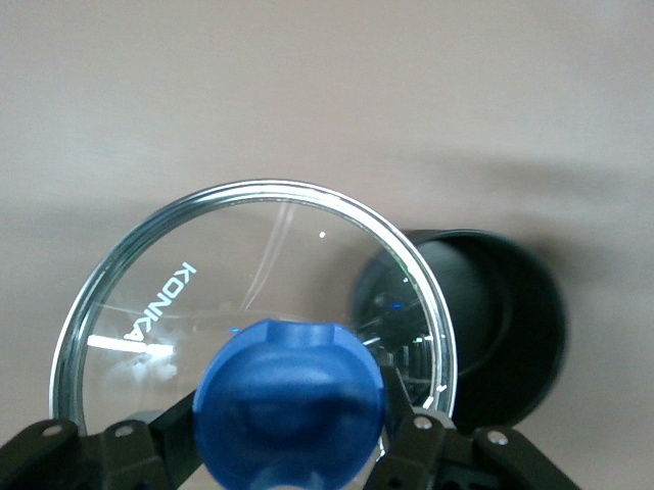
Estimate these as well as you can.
- Say the depth of the surface at (640, 85). (Unit: centimetres)
= 36.7
- Say the depth of the surface at (136, 352). (Unit: centimetres)
= 21.0
- Say the depth of the surface at (399, 47). (Unit: centimetres)
= 35.9
- Say the depth of the surface at (566, 42). (Unit: centimetres)
= 36.2
- Say the depth of the surface at (393, 142). (Unit: centimetres)
= 36.7
